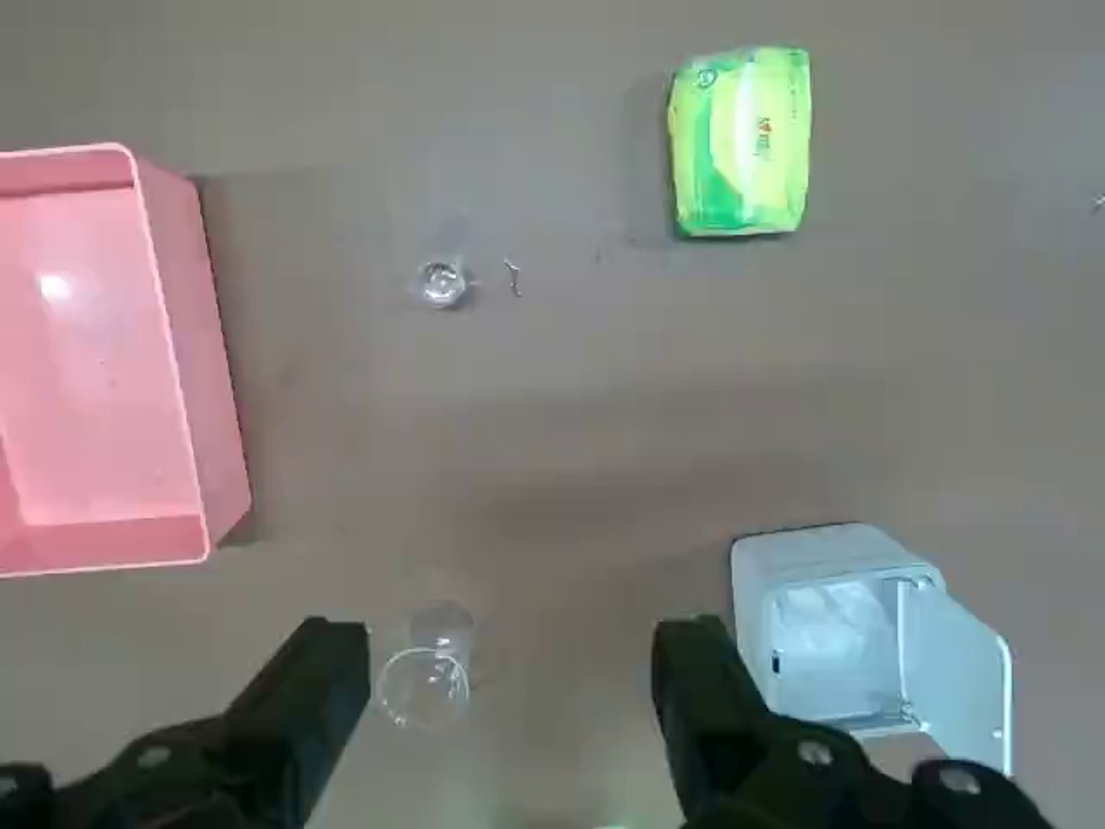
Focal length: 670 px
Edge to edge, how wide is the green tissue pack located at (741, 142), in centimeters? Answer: 11.0 cm
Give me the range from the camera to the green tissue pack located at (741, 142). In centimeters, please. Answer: 50.9 cm
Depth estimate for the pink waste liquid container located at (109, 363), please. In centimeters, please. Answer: 59.9 cm
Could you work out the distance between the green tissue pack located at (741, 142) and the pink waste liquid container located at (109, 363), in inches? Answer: 22.7 in
